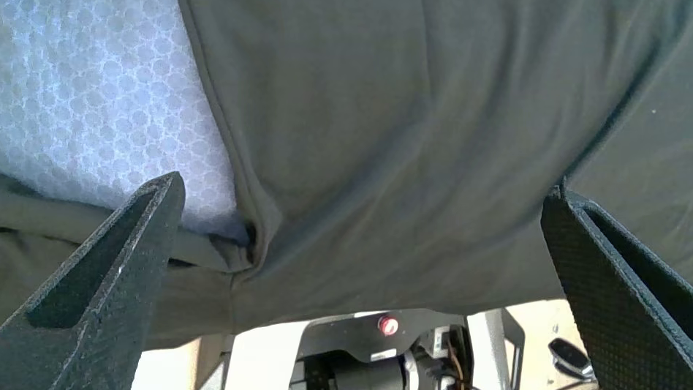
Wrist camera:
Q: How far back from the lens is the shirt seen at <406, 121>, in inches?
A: It's roughly 9.3 in from the lens.
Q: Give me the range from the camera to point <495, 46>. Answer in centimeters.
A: 25.0 cm or so.
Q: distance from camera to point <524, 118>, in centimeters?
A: Roughly 26.7 cm from the viewpoint.
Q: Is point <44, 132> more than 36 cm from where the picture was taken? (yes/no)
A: no
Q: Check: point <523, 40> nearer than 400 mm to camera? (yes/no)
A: yes
